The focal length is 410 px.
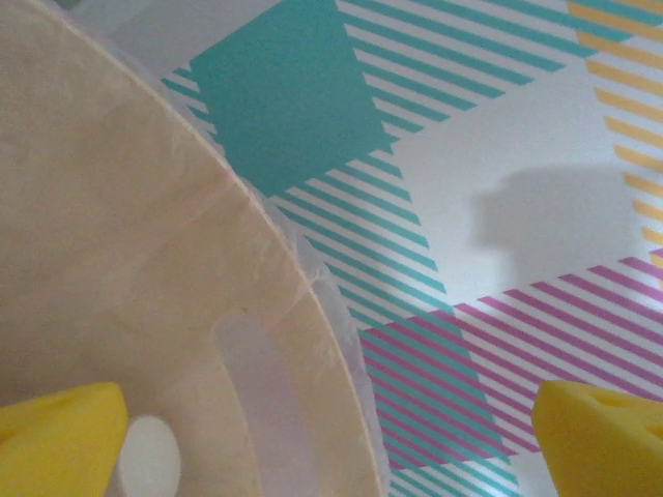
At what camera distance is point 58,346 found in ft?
0.584

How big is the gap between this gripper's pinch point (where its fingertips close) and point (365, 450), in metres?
0.076

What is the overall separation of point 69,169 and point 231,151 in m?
0.112

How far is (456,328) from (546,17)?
0.146m

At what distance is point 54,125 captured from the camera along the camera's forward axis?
0.357 feet

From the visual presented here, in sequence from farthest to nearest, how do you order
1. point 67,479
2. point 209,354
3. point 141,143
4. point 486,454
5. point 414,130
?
point 486,454
point 414,130
point 209,354
point 141,143
point 67,479

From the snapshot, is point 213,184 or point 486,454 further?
point 486,454

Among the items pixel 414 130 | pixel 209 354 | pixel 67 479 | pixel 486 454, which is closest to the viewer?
pixel 67 479

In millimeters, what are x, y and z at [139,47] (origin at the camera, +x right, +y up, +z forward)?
(-107, 117, 231)

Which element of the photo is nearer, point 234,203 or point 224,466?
point 234,203

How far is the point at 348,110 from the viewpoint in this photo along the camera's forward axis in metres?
0.203

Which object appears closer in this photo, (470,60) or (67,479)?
(67,479)

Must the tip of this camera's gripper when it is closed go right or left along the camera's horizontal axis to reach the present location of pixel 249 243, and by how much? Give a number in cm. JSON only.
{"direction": "left", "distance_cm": 2.8}

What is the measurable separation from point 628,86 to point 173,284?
20.1 centimetres

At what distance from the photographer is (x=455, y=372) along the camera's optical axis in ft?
0.701

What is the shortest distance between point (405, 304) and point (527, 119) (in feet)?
0.345

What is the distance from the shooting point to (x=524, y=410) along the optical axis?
0.677 ft

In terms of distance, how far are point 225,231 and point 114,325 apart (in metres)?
0.075

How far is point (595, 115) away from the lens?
17.1cm

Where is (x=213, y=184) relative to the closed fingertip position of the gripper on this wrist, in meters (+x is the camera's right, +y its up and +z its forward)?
(-0.037, 0.056, 0.039)

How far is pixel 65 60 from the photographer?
0.096m

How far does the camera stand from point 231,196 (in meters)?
0.135

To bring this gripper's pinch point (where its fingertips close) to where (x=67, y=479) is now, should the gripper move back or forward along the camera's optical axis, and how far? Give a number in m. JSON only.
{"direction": "back", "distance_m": 0.019}

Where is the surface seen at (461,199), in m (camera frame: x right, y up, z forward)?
(0.065, 0.024, 0.195)

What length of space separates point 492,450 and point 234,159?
8.34 inches

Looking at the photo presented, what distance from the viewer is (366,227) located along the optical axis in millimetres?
212

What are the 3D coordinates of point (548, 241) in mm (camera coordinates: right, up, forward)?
(103, 4, 187)
